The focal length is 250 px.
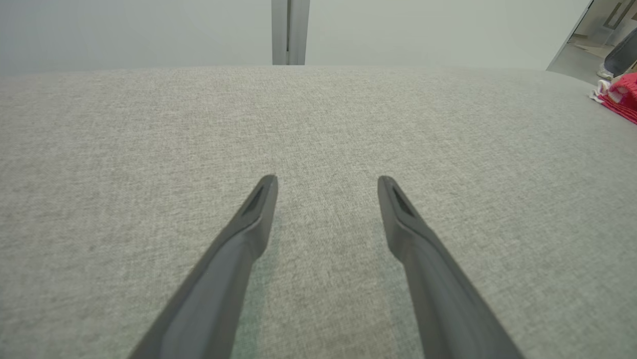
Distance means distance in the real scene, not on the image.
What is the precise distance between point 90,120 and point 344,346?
0.621 ft

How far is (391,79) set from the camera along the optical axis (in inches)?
10.23

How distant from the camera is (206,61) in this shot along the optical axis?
0.493m

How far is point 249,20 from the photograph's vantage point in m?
0.469

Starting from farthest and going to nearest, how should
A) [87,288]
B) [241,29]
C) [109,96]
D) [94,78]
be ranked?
[241,29] → [94,78] → [109,96] → [87,288]

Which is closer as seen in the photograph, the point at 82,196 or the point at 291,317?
the point at 291,317

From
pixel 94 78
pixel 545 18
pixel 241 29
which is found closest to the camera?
pixel 94 78

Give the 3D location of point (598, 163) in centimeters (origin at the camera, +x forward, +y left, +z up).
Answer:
(18.1, -22.0, 1.2)

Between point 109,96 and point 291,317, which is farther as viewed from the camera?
point 109,96

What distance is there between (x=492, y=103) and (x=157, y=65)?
55.5cm

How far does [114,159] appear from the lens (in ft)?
0.420

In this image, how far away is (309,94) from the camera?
8.13 inches

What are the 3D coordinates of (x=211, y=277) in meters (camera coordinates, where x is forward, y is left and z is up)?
(0.066, 0.028, -0.026)

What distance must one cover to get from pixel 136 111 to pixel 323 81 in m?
0.154

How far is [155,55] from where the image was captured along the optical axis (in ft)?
1.494

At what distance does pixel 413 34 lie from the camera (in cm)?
59.9

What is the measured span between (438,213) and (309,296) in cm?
7.7

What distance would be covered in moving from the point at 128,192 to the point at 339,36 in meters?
0.561

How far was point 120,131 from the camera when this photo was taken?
0.145m

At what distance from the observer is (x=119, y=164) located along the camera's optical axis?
4.95 inches

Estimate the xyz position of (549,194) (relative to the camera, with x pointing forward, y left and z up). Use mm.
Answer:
(146, -141, -10)

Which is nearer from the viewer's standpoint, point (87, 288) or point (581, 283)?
point (87, 288)
